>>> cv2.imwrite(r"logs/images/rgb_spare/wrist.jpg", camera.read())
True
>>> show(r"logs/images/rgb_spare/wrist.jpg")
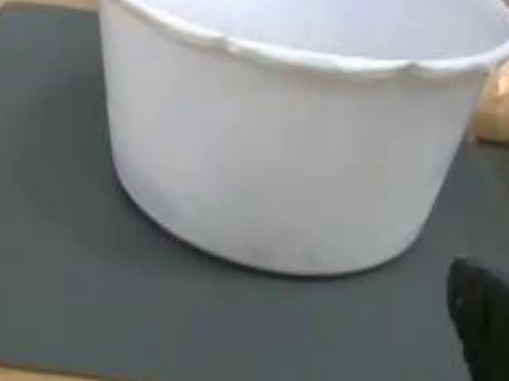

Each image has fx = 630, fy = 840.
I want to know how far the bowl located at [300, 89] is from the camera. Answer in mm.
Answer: 269 mm
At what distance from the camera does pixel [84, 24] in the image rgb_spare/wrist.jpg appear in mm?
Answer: 556 mm
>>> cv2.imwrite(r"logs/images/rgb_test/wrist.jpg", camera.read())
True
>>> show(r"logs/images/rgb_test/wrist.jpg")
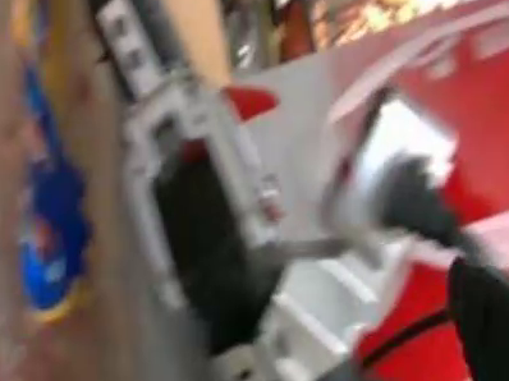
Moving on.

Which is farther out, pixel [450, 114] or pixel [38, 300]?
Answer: pixel [450, 114]
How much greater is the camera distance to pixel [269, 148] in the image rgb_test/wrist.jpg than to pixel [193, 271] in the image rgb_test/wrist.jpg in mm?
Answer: 266 mm
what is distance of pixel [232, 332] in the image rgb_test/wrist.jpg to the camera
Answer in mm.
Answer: 207 mm
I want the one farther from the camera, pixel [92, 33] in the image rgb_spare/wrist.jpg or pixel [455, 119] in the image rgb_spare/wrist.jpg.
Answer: pixel [92, 33] in the image rgb_spare/wrist.jpg
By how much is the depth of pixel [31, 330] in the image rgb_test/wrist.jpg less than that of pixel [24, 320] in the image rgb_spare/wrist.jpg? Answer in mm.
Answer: 109 mm
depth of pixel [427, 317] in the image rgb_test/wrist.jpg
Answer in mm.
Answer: 366 mm
